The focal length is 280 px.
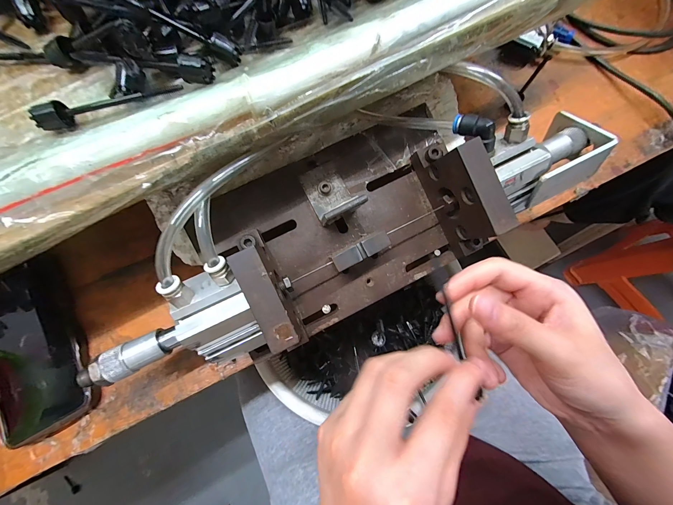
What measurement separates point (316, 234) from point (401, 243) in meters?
0.08

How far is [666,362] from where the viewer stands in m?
0.51

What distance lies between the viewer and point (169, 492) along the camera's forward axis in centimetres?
84.5

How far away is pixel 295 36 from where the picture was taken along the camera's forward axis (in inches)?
7.77

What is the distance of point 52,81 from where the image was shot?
19.1 centimetres

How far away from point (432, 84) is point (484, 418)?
41.0cm

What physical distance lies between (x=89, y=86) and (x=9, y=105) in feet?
0.17

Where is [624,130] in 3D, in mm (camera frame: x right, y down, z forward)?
(338, -144, 334)

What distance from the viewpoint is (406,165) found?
268 millimetres

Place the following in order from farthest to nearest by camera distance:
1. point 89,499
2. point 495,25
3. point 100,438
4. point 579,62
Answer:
1. point 89,499
2. point 579,62
3. point 100,438
4. point 495,25

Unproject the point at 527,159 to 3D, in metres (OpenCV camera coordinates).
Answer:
(0.143, -0.069, 0.212)

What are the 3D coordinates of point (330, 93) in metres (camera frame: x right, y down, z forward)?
(-0.004, -0.103, 0.184)

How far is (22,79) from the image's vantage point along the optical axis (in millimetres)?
192

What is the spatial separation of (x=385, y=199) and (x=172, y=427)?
1.02 metres

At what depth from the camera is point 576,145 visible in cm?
24.6

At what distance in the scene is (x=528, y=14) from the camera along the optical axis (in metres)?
0.21

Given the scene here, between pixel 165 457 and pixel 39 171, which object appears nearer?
pixel 39 171

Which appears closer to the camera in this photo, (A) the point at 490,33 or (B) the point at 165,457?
(A) the point at 490,33

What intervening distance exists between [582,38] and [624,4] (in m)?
0.09

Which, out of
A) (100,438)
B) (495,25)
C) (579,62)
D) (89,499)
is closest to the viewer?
(495,25)

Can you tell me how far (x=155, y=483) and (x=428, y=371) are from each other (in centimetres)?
111.7

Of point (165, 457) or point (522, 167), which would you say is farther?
point (165, 457)

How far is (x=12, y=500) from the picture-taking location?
852mm
